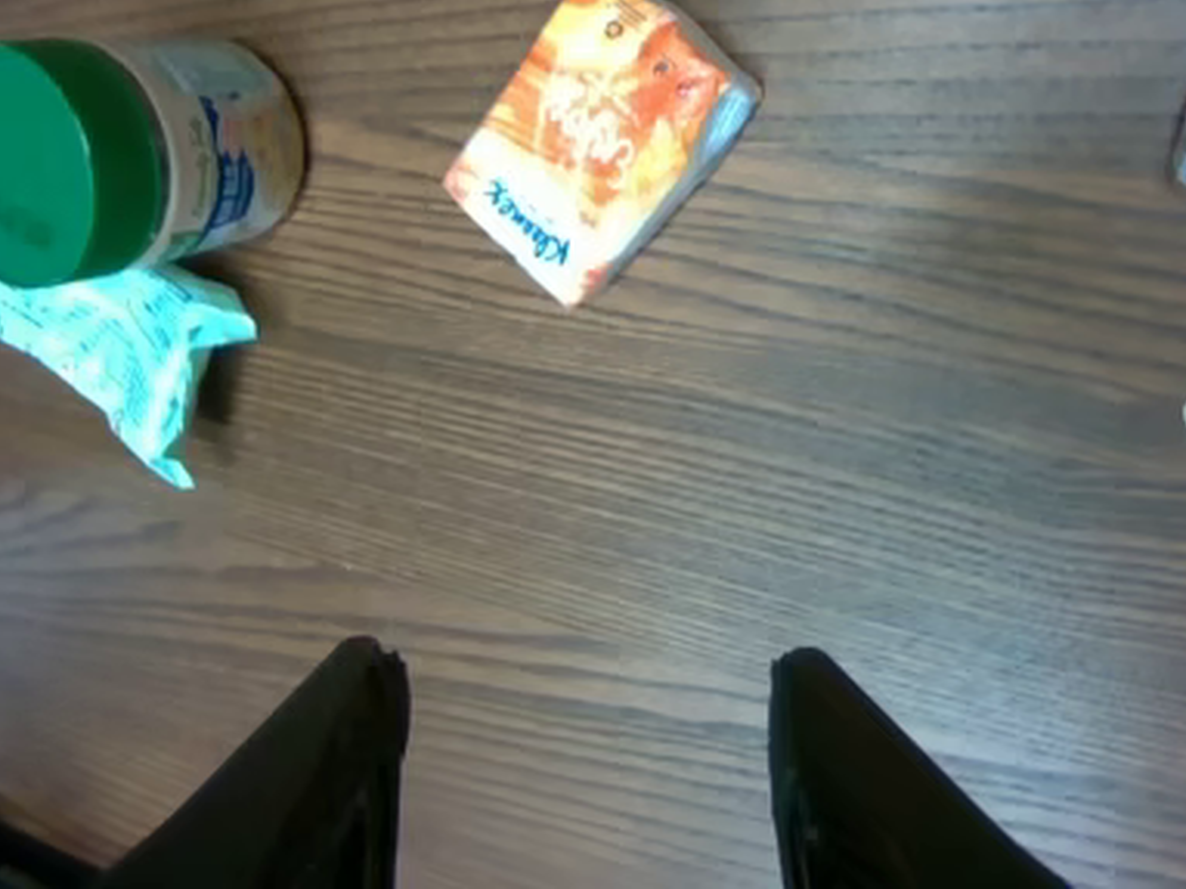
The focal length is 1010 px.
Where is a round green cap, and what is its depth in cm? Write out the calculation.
Location: (44, 147)
Edges: (31, 41), (58, 282)
Span in pixels = √((58 - 31)² + (282 - 41)²) = 243 px
True span ≈ 6.2 cm
Distance from the camera = focal length × true span / span in pixels = 1010 × 6.2 / 243 = 25.8 cm
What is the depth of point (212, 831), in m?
0.06
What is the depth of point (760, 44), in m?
0.26
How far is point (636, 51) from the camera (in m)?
0.25
